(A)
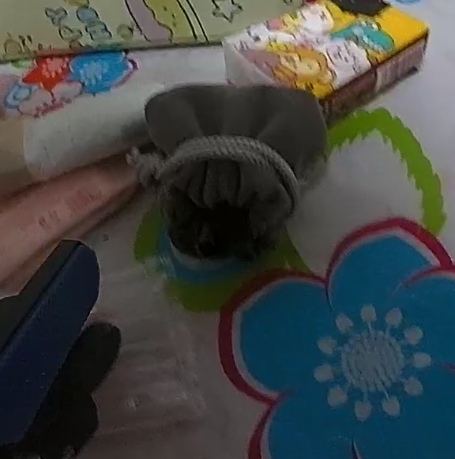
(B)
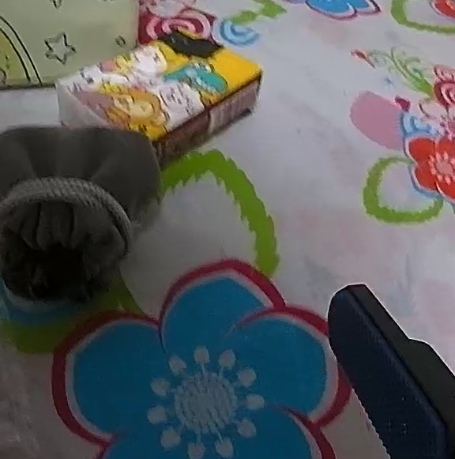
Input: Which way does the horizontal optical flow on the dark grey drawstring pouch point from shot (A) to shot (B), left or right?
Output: left
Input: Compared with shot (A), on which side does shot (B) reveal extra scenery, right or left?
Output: right
